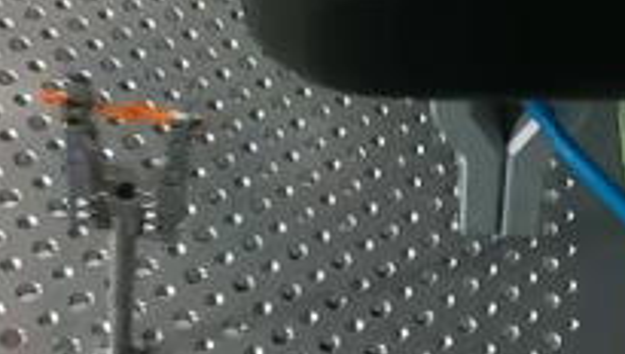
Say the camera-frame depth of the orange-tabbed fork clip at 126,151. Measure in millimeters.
425
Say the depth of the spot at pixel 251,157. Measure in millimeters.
434
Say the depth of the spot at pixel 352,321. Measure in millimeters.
398
